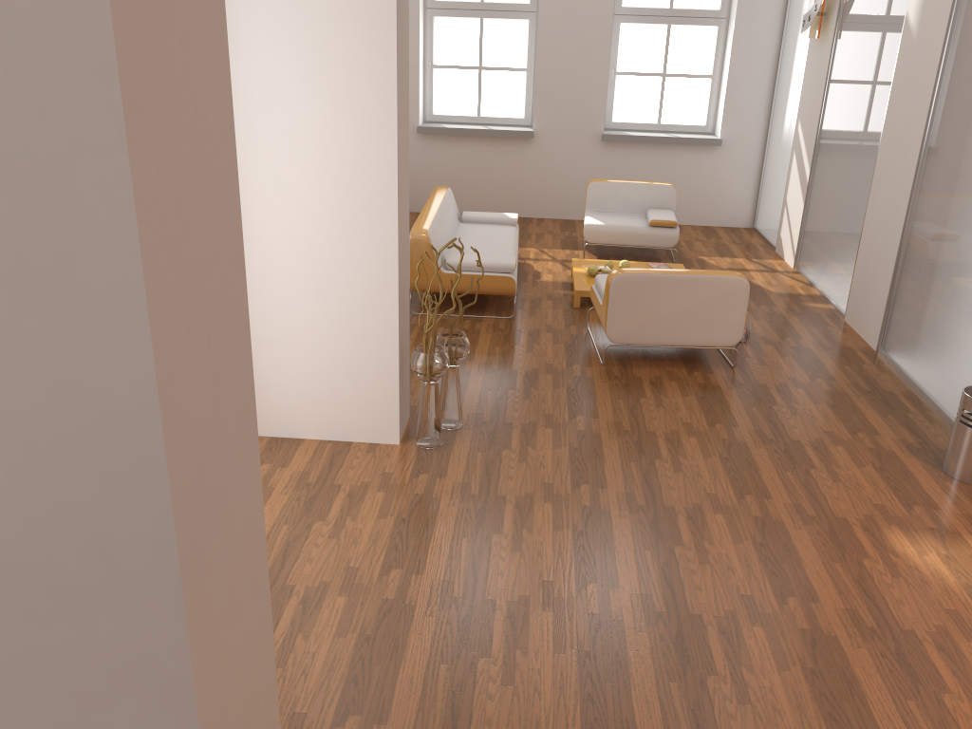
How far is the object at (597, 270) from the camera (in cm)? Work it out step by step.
Endpoints: (587, 274), (611, 267)
Actual span ≈ 21.0 cm
Apparent span = √((611 - 587)² + (274 - 267)²) = 25 px
Focal length ≈ 840 px
Depth = focal length · actual span / apparent span = 840 · 21.0 / 25 = 705.6 cm
